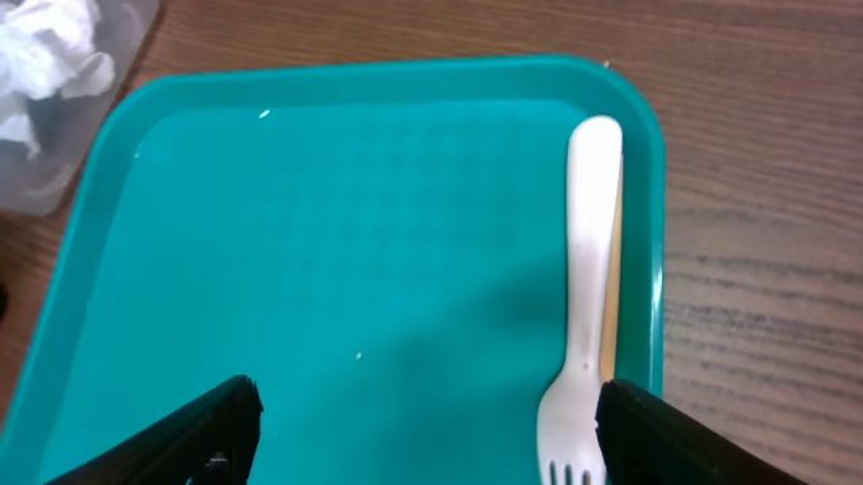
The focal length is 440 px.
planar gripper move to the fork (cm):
4.9 right and 5.7 down
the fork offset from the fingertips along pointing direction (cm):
3.7
